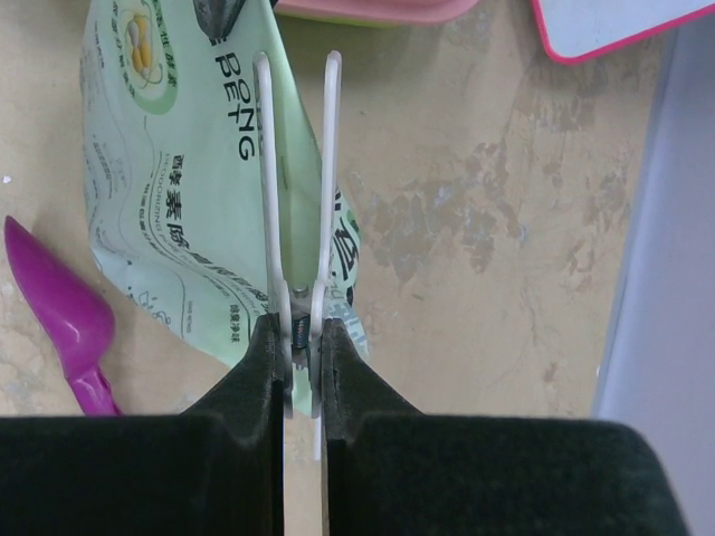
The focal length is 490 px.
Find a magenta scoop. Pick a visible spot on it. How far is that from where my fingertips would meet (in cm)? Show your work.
Where the fingertips would meet: pixel (305, 325), depth ≈ 15.0 cm
Magenta scoop: pixel (73, 312), depth ≈ 32.9 cm
Ahead = object depth − fingertip depth = 32.9 − 15.0 = 17.9 cm
Right of the fingertips ≈ -16.0 cm
Down from the fingertips ≈ 0.9 cm
Straight-line distance = √(ahead² + right² + down²) = √(17.9² + (-16.0)² + 0.9²) = 24.0 cm
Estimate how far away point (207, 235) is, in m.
0.18
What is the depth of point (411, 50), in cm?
43.3
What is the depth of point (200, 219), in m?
0.18
